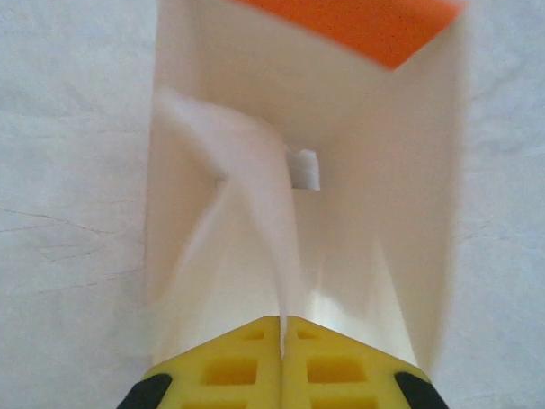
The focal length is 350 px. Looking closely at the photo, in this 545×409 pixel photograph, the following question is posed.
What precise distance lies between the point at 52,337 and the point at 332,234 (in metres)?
0.14

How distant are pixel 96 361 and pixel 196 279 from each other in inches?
2.21

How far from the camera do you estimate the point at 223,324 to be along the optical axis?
0.17m

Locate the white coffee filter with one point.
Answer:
[249, 194]

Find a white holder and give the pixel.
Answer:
(412, 220)

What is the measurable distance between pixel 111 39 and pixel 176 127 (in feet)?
0.18

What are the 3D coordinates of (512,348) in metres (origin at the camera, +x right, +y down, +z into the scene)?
(0.151, 0.091, 0.221)

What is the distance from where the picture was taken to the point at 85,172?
6.47 inches

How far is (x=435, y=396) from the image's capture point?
0.06 m

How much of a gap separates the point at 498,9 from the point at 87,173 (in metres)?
0.29

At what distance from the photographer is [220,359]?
71mm

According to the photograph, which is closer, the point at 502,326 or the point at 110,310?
the point at 110,310

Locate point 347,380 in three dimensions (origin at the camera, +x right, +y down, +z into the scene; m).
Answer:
(0.015, 0.036, 0.071)

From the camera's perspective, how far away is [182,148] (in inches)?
6.92

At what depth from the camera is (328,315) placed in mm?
188

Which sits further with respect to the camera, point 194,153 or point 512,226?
point 512,226

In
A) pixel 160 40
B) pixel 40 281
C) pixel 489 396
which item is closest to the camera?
pixel 40 281

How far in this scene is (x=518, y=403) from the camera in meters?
0.22

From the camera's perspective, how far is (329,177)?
0.635 ft
